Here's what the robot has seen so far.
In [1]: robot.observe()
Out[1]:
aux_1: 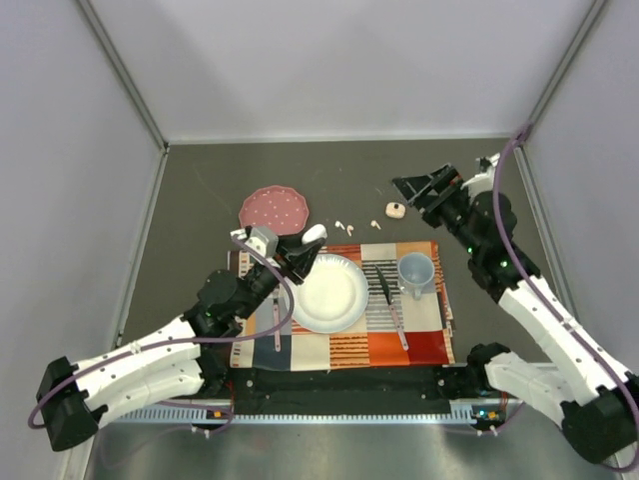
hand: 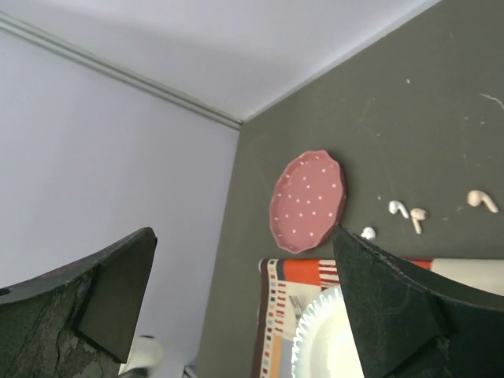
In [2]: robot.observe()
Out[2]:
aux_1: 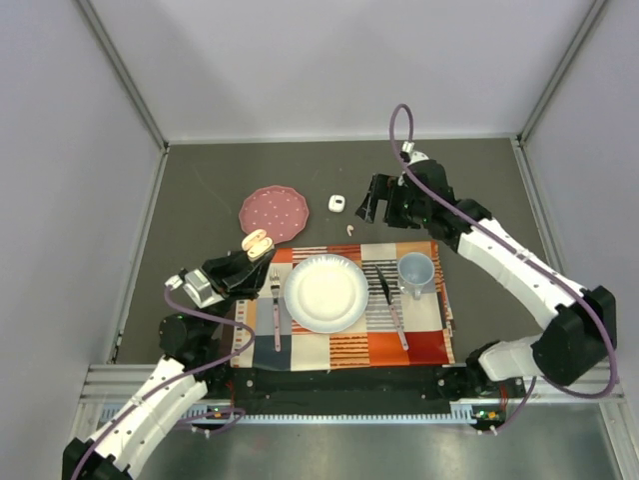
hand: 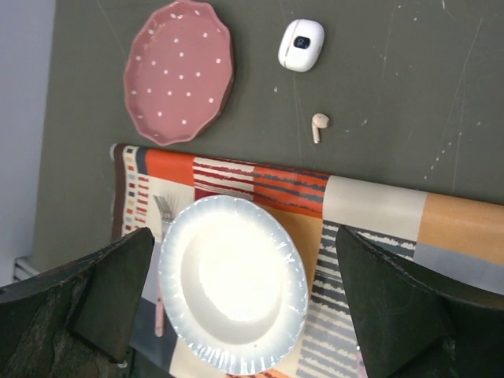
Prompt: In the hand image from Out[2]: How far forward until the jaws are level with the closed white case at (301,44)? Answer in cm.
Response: 25.2

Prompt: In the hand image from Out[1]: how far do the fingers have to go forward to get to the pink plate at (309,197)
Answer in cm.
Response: 28.3

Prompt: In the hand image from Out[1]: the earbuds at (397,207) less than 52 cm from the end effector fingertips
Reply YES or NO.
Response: YES

